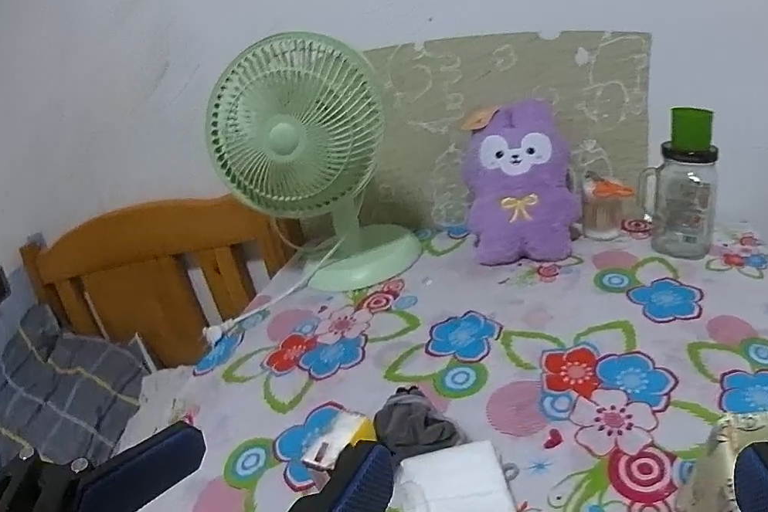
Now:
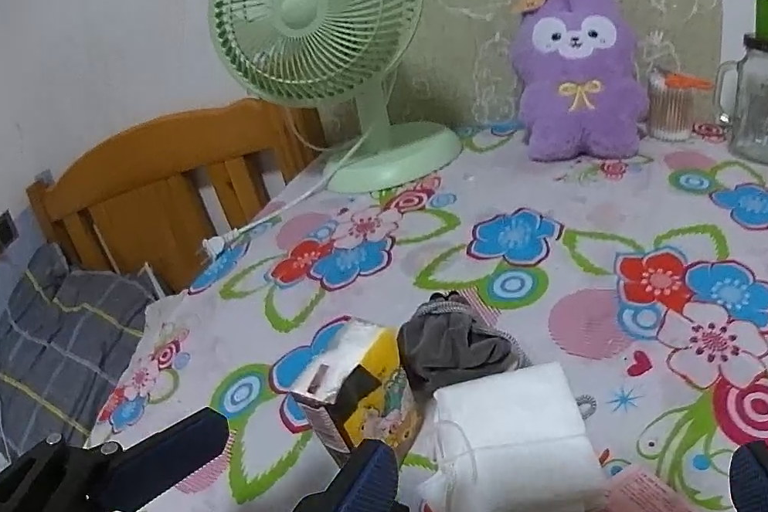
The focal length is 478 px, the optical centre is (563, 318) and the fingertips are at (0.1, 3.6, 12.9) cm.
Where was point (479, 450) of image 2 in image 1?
[433, 501]
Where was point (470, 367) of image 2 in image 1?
[427, 443]
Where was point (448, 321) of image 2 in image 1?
[410, 410]
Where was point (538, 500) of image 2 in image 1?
out of view
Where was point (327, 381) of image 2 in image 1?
[328, 453]
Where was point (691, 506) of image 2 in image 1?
out of view
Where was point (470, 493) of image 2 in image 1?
out of view
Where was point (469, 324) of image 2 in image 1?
[425, 412]
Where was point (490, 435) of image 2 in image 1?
[441, 490]
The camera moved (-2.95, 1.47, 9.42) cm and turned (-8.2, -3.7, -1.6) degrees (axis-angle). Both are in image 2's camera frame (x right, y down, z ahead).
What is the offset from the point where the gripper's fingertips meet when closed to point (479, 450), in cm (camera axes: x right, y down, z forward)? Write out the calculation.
Match in image 1: (433, 501)
Lens distortion: too large to triangulate
Depth by eye ≈ 19.8 cm
Right of the camera ≈ -3.6 cm
Down from the camera ≈ 5.7 cm
From the fingertips = (right, down, depth) - fingertips = (-3.6, 5.7, 19.8) - (0.1, 3.6, 12.9) = (-3.7, 2.1, 6.9) cm
Would closing now pinch that exact spot? no
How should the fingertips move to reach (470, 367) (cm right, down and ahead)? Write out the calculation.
Match in image 1: (427, 443)
Lens distortion: small
Without the rotation = (427, 443) rotated by (8.2, 3.7, 1.6) degrees = (461, 367)
Shift in x = 461 - 470 = -9 px, too small to triangulate
Depth by eye ≈ 24.9 cm
Right of the camera = (x - centre x) * depth / focal length = (470 - 563) * 24.9 / 478 = -4.8 cm
Down from the camera = (y - centre y) * depth / focal length = (367 - 318) * 24.9 / 478 = 2.6 cm
From the fingertips = (right, down, depth) - fingertips = (-4.8, 2.6, 24.9) - (0.1, 3.6, 12.9) = (-4.9, -1.0, 12.0) cm
Would closing now pinch that exact spot? no
